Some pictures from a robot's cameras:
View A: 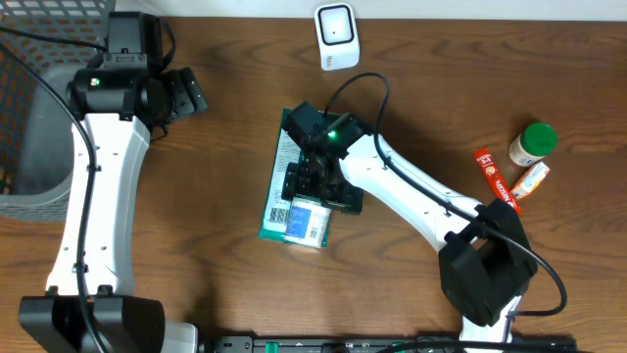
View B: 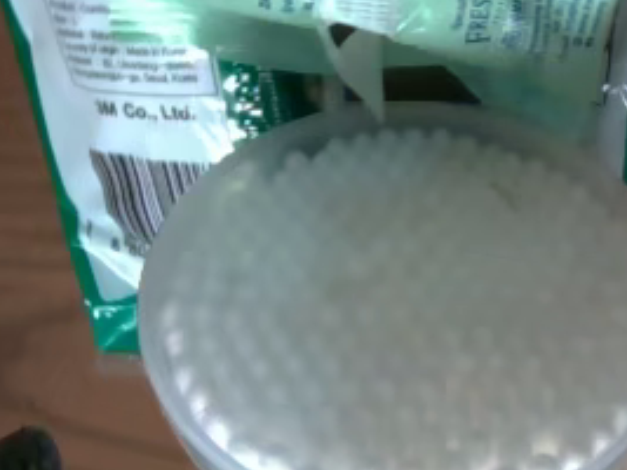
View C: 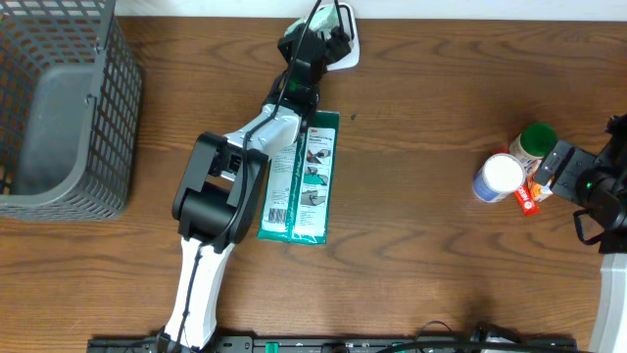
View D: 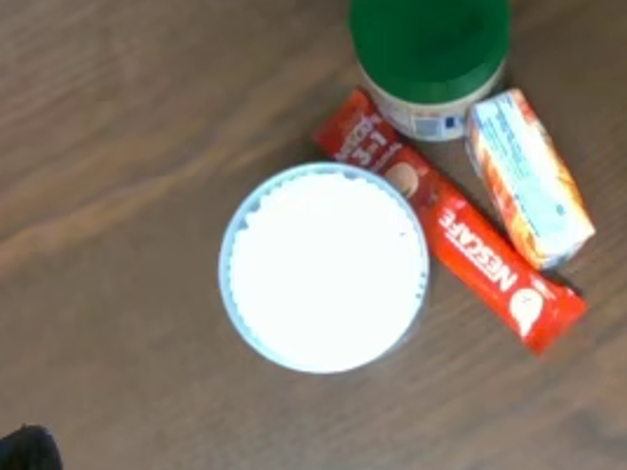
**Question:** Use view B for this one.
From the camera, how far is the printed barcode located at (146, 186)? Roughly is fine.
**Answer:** Around 7 in.

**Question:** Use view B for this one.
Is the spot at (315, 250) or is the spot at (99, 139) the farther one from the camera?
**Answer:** The spot at (99, 139).

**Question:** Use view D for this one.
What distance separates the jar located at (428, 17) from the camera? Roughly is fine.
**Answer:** Around 12 in.

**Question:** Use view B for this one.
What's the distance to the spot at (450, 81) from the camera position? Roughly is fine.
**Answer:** Around 5 in.

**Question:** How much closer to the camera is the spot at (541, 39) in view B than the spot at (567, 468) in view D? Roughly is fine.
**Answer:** 9 in.

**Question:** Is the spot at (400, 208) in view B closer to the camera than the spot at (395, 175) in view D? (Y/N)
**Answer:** Y.

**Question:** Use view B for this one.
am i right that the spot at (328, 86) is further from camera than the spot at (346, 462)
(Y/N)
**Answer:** Y.

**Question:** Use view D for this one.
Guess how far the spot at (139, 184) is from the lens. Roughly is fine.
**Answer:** Around 16 in.

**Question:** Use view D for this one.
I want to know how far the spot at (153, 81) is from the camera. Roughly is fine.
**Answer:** Around 16 in.

